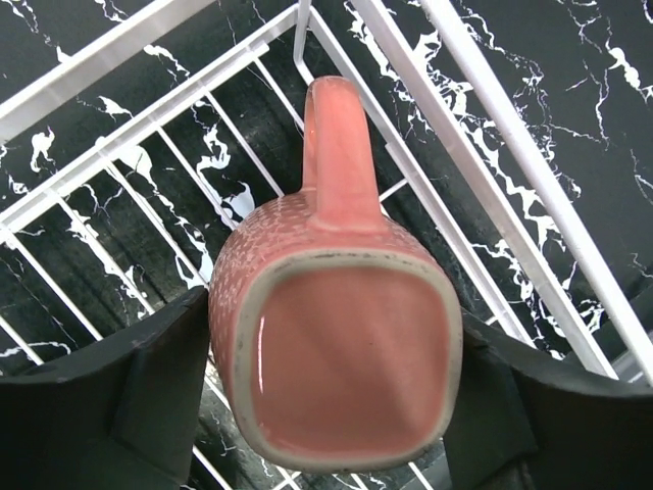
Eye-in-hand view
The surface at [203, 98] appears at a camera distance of 8.5 inches.
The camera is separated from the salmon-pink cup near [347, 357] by 3.3 inches.
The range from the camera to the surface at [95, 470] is 2.6 inches.
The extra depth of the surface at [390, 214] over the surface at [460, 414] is 5.3 inches.
